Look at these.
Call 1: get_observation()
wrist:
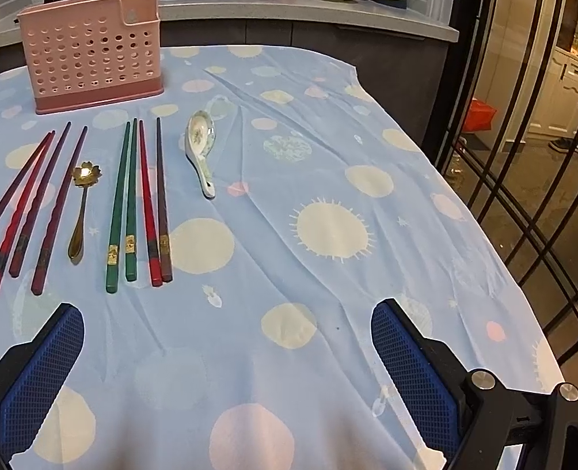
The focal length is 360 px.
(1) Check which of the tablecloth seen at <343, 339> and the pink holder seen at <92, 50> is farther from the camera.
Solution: the pink holder
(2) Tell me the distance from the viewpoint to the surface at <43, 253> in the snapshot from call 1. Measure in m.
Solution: 0.223 meters
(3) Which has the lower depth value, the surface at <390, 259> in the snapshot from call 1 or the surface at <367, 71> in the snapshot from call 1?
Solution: the surface at <390, 259> in the snapshot from call 1
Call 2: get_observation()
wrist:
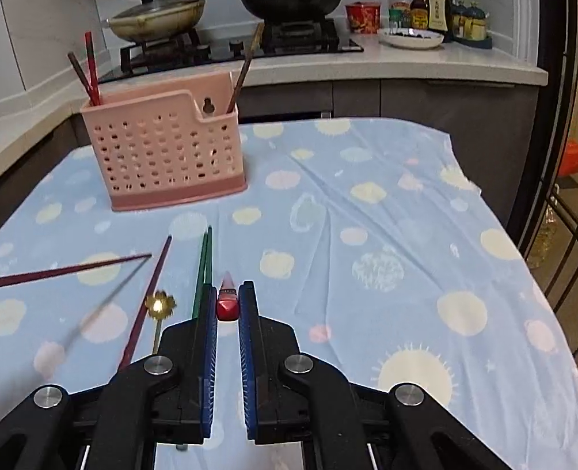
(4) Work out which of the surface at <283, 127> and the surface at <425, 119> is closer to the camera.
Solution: the surface at <283, 127>
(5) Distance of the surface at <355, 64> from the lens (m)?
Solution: 0.741 meters
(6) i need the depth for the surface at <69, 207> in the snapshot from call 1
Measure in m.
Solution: 0.264 meters
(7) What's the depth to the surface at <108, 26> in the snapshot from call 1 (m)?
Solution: 0.337 meters
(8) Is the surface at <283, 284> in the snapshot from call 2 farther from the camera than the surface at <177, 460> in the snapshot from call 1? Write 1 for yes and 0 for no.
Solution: 1
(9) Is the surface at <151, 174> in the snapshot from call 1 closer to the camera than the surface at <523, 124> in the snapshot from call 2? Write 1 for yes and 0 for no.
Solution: 1
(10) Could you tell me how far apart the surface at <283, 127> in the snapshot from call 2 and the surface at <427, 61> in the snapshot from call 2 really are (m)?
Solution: 0.450 meters
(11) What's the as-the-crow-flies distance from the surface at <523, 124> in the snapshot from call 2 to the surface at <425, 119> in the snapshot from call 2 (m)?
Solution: 0.341 meters
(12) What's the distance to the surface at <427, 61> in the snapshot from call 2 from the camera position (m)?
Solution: 0.744 meters
